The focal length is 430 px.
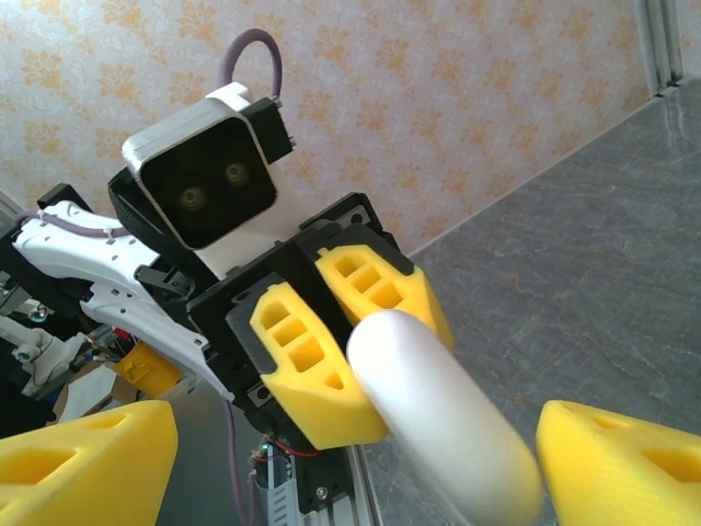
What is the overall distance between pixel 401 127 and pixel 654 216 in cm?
38.7

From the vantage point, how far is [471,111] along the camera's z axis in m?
0.725

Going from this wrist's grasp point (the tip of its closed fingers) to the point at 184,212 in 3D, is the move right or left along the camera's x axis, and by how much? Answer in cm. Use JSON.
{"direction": "left", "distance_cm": 6.0}

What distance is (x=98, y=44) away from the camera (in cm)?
57.5

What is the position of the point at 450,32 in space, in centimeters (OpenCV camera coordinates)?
(14.8, -35.1, 65.8)

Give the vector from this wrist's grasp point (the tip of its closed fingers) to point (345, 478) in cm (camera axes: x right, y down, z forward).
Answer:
(-1.1, 21.5, 39.4)

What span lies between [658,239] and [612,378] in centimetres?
19.5

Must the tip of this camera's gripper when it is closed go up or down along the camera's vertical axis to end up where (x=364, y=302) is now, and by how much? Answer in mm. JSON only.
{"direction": "up", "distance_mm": 20}

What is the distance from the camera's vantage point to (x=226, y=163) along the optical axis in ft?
0.494

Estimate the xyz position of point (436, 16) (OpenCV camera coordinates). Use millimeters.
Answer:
(124, -367, 644)

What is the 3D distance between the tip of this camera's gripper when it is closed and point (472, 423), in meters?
0.026

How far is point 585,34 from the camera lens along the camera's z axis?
70.0 cm

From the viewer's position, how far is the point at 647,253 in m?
0.495

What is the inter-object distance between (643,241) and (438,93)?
0.377 metres

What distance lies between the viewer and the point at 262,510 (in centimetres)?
52.8

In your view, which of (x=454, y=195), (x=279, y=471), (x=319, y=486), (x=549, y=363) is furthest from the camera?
(x=454, y=195)

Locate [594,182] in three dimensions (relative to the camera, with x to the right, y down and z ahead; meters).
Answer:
(0.354, -0.114, 0.630)

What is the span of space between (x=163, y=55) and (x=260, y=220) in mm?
538

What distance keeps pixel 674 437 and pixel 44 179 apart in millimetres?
788

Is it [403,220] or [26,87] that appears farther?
[403,220]

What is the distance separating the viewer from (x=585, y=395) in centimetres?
41.9

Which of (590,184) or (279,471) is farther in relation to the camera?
(590,184)

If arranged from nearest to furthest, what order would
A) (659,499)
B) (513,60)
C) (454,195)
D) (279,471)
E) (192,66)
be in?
(659,499)
(279,471)
(192,66)
(513,60)
(454,195)

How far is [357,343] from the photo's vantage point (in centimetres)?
11.3

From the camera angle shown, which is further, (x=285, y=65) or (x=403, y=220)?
(x=403, y=220)

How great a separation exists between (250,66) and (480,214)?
1.406ft

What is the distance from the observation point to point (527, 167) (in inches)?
31.34
